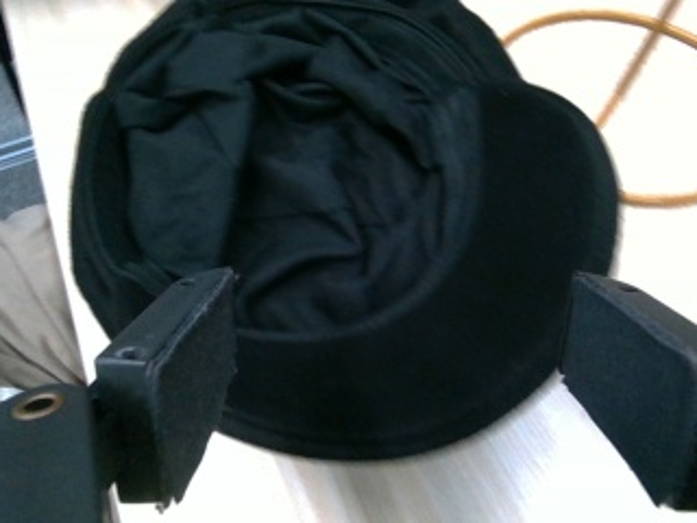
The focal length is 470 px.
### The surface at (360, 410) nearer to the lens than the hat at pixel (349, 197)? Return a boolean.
true

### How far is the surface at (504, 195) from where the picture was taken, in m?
Depth: 0.191 m.

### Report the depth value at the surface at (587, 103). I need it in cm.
It's 26.7 cm away.

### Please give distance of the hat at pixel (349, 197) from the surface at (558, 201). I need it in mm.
Roughly 87 mm.

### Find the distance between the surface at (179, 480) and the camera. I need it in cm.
About 7.2 cm.

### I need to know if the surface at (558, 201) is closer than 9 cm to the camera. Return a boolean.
false

